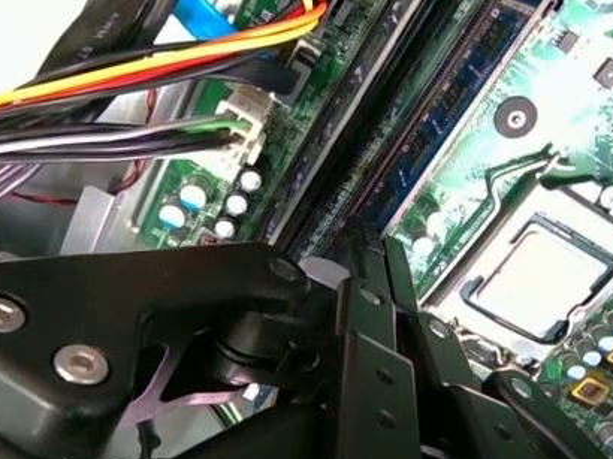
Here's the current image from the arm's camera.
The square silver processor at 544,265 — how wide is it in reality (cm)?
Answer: Roughly 5.5 centimetres
